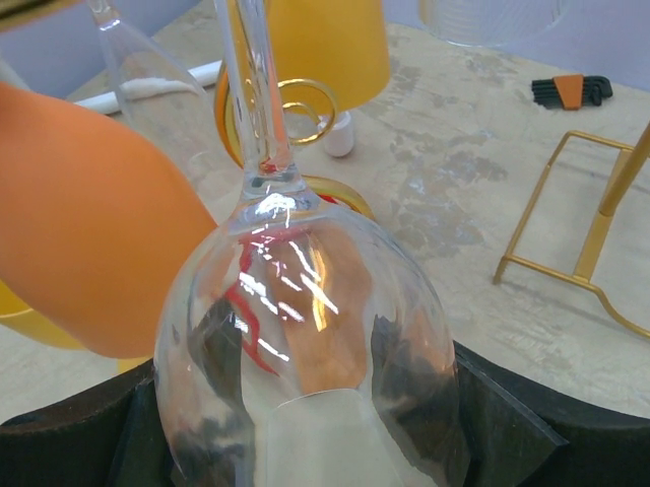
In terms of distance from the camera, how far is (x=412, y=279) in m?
0.092

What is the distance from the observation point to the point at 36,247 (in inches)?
5.51

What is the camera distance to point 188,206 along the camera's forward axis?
174 millimetres

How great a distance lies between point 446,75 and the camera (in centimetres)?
53.8

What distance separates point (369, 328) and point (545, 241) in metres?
0.362

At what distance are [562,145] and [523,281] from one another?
5.46 inches

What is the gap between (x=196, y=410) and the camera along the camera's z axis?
0.080 meters

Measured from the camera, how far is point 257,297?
80 mm

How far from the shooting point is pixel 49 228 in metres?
0.139

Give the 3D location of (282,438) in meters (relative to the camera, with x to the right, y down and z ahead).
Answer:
(-0.007, 0.034, 0.076)

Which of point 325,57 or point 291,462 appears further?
point 325,57

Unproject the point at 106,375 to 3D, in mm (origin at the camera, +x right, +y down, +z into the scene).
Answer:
(-195, 118, 388)

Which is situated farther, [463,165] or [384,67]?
[463,165]

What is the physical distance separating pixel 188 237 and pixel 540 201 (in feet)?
1.167

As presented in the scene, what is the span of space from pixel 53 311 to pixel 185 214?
0.060 meters

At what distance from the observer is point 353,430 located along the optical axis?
77mm

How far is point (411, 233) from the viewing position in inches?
16.46

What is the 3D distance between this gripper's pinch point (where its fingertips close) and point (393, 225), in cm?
29.1

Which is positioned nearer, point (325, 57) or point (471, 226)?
point (325, 57)

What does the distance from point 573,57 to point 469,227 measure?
0.260 meters

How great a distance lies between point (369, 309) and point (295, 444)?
0.089 feet

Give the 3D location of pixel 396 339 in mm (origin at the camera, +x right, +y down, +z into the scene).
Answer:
(14, 18, 83)

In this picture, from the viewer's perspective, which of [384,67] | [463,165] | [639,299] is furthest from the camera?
[463,165]

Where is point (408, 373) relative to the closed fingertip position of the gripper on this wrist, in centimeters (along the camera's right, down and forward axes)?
(1.8, -0.4, -6.5)

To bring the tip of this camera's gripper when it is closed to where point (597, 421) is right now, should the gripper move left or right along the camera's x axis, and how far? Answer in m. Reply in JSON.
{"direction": "right", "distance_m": 0.042}

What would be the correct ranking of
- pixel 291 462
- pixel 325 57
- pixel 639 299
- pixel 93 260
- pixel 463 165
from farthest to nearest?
pixel 463 165
pixel 639 299
pixel 325 57
pixel 93 260
pixel 291 462

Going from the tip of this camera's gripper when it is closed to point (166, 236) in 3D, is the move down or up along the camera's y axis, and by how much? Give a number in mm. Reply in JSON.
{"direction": "up", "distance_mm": 31}
